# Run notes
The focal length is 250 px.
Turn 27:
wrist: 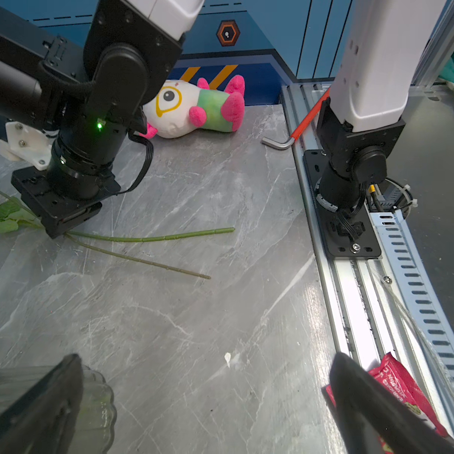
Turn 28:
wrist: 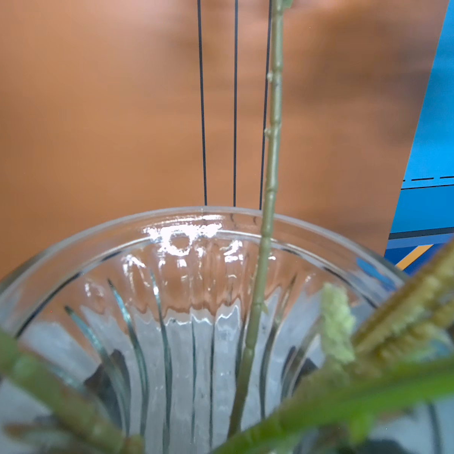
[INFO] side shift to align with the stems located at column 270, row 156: 8 cm to the right
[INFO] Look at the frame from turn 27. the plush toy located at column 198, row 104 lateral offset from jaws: 1 cm to the left
